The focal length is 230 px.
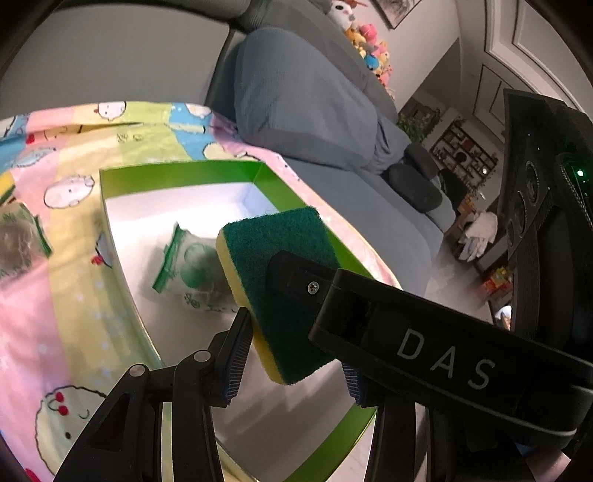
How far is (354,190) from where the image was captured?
71.3 centimetres

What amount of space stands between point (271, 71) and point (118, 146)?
0.359 meters

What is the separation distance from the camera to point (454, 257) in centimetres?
305.8

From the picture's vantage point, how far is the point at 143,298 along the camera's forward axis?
0.535 feet

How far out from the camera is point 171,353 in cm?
14.7

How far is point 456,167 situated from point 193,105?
4691mm

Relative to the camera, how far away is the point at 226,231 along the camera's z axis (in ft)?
0.364

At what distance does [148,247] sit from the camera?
0.196 meters

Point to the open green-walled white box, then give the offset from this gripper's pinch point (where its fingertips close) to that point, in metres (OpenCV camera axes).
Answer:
(178, 174), offset (-0.118, -0.116, 0.073)

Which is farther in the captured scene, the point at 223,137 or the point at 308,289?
the point at 223,137

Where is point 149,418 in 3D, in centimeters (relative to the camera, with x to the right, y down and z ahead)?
(-4.7, 5.3, 4.9)

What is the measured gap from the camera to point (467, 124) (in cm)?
291.5

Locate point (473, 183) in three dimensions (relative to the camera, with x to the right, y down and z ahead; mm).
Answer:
(3439, -1357, 3265)

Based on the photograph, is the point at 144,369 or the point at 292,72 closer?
the point at 144,369

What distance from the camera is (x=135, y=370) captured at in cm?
6.3

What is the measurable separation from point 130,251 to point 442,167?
16.062 ft

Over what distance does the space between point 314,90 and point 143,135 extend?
0.426 metres
